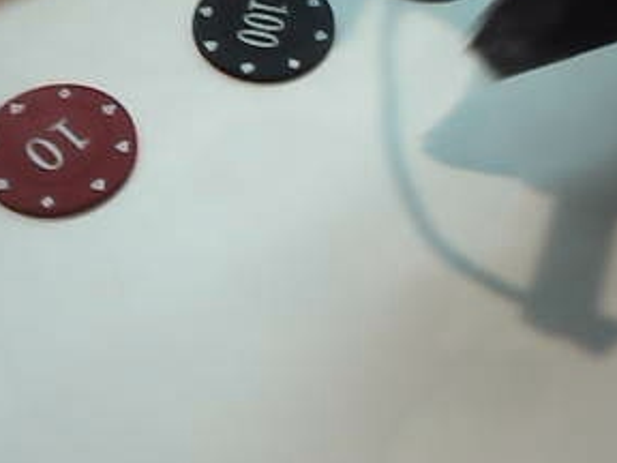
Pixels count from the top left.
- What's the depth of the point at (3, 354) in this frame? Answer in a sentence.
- Along the camera's viewing axis, the point at (3, 354) is 8.3 in out.
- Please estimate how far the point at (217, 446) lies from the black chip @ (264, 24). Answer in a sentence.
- From the point at (217, 446) to the black chip @ (264, 24) it is 4.6 in.
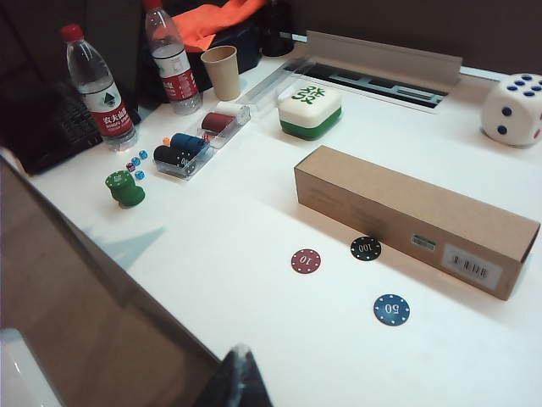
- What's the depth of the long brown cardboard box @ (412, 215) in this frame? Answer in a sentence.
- Along the camera's viewing axis, the long brown cardboard box @ (412, 215) is 17.4 in out.
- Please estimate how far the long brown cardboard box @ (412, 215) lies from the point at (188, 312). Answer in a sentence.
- From the long brown cardboard box @ (412, 215) to the point at (188, 312) it is 11.5 in.
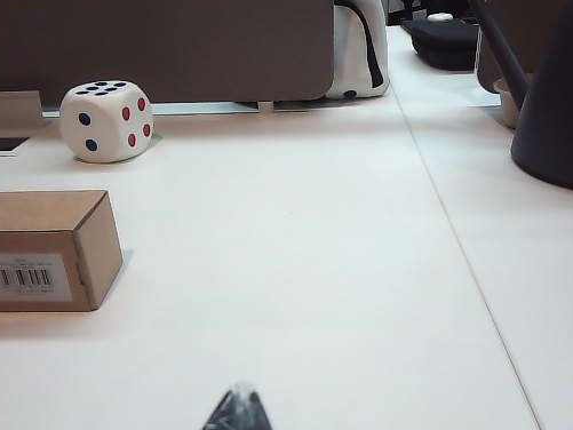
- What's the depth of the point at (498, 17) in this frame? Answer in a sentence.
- Along the camera's viewing axis, the point at (498, 17) is 26.1 in out.
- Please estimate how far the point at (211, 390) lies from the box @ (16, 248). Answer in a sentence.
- From the point at (211, 390) to the box @ (16, 248) it is 6.6 in.
